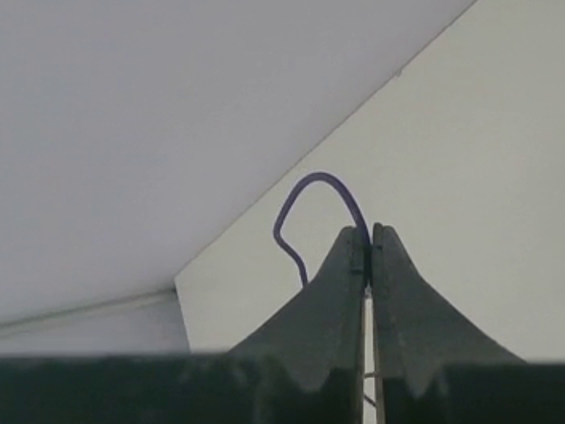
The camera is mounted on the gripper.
camera-nearest of the point at (68,93) and the point at (232,333) = The point at (68,93).
range to the point at (253,160) = 66.5 cm.
the point at (386,114) depth value = 55.9 cm.
more distant of the point at (253,60) / the point at (87,36) = The point at (253,60).
the point at (28,156) depth (from camera) = 51.9 cm.
